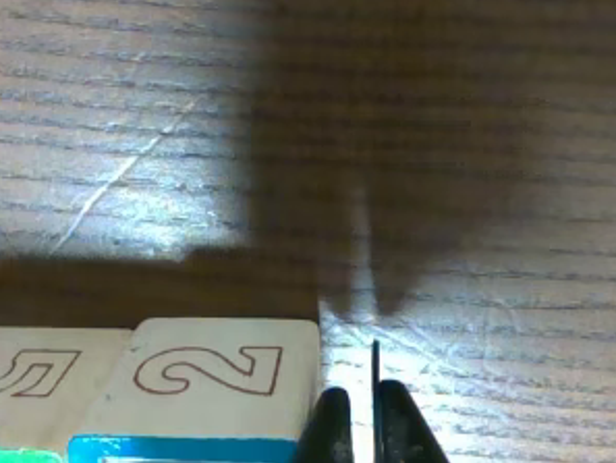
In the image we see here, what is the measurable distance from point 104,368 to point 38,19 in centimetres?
5.3

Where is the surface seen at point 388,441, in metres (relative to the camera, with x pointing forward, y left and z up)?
(0.079, -0.009, -0.024)

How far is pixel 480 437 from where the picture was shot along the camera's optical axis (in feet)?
0.387

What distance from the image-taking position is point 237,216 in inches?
4.20

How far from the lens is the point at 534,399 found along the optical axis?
4.50 inches

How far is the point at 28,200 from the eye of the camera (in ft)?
0.357

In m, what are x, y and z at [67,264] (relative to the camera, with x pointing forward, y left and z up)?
(0.112, 0.039, -0.005)

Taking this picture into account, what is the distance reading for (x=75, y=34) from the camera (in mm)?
99

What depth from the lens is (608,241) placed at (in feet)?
0.338

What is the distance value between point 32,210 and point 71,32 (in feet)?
0.097

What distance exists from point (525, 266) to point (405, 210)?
0.021 m

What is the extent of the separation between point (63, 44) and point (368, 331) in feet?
0.212

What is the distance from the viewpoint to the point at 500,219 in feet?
0.339

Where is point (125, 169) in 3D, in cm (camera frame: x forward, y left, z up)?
(10.5, 2.8, 1.0)

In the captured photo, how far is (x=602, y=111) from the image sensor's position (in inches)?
3.78

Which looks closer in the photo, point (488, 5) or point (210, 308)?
point (488, 5)

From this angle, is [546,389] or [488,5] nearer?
[488,5]

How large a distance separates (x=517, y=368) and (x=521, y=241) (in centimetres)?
2.3

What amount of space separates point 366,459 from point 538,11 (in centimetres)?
6.6

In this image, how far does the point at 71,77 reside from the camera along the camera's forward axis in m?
0.101

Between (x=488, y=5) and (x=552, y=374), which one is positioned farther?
(x=552, y=374)
